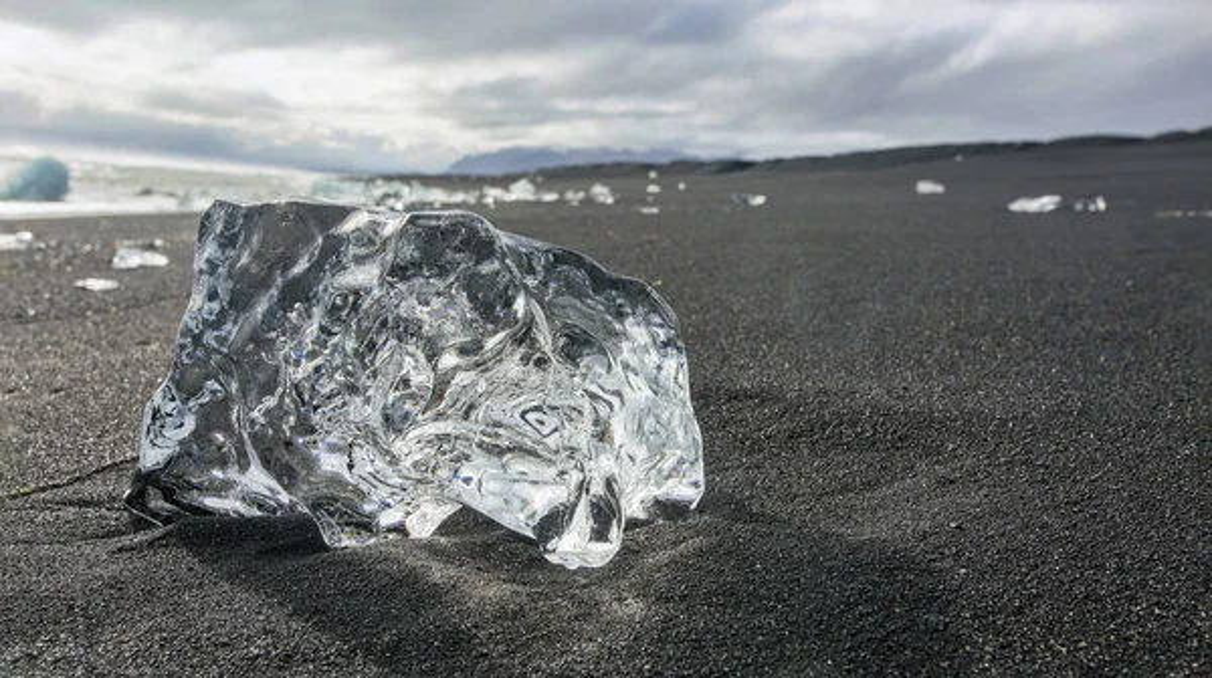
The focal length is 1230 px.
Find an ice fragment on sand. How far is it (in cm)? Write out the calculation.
Position in the image: (419, 384)
Edges: (176, 356), (693, 416)
Apparent size = √((693 − 176)² + (416 − 356)²) = 520 px
Physical size ≈ 38.0 cm
Distance = focal length × physical size ÷ apparent size = 1230 × 38.0 ÷ 520 = 89.9 cm
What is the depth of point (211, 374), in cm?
94.8
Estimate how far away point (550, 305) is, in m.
0.920
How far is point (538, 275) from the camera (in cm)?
92.2
